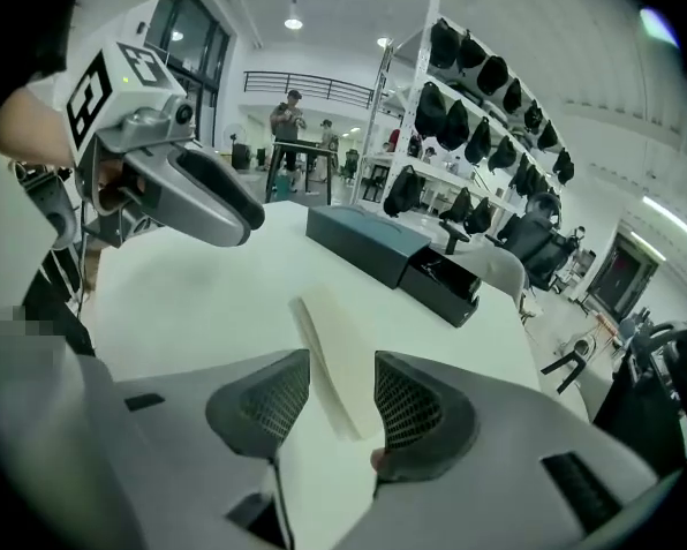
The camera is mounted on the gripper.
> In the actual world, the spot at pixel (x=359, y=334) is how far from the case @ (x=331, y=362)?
2.0 inches
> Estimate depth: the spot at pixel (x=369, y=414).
5.4 inches
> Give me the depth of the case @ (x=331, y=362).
6.9 inches
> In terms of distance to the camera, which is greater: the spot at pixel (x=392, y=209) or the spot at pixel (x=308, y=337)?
the spot at pixel (x=392, y=209)
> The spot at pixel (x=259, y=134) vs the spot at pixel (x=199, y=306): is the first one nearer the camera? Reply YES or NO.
NO
